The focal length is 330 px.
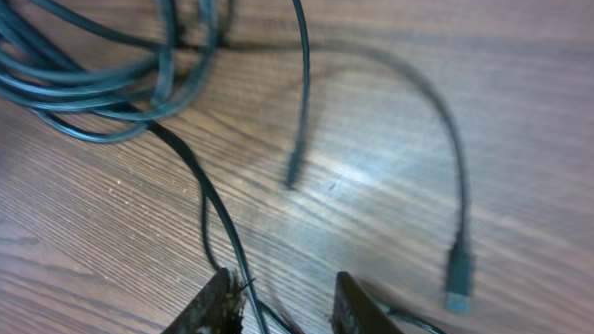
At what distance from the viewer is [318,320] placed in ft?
0.731

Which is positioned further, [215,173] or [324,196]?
[215,173]

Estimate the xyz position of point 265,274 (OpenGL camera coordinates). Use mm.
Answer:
(-23, -78, -235)

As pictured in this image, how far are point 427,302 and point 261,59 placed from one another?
209 mm

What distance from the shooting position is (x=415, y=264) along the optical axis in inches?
8.34

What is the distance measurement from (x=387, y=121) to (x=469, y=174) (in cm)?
6.2

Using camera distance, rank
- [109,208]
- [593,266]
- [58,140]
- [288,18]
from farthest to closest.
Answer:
[58,140] > [109,208] > [288,18] > [593,266]

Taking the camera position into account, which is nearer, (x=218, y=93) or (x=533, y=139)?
(x=533, y=139)

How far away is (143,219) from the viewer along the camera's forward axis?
264mm

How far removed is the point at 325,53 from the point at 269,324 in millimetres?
201

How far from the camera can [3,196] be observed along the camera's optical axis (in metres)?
0.304

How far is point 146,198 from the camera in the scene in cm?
26.6

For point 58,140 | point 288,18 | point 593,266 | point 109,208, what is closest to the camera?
point 593,266

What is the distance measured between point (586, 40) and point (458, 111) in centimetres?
8.4

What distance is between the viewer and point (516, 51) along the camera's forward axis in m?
0.210

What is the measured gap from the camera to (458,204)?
0.687 ft

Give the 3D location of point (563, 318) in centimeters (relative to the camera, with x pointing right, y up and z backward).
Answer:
(15.5, -8.8, -19.0)

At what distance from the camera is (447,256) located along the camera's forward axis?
20.8 cm

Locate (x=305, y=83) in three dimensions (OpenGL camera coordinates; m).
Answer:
(0.006, 0.062, -0.242)

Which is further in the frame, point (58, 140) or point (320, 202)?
point (58, 140)

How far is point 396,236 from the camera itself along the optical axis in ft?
0.710

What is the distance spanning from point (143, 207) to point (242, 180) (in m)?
0.091

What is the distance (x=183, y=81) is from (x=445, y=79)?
0.201 meters
